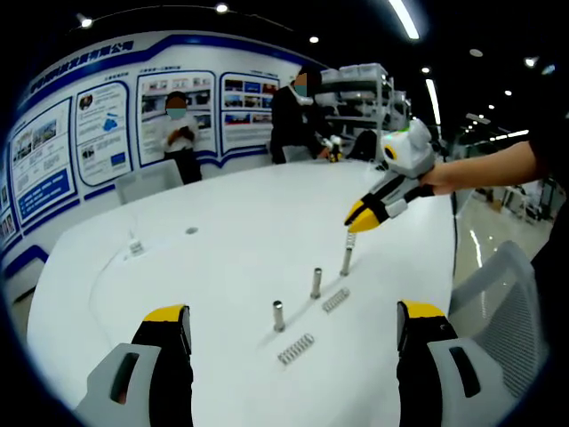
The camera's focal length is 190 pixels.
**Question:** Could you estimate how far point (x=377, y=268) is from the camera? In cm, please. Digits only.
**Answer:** 34.6

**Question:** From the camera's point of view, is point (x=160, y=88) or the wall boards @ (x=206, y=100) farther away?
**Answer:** wall boards @ (x=206, y=100)

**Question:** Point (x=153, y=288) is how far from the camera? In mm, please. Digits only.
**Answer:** 276

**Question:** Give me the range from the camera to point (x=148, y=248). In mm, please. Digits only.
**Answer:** 390

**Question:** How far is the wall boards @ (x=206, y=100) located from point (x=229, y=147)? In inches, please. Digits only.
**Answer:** 27.5

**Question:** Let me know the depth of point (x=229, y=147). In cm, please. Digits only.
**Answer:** 219.6

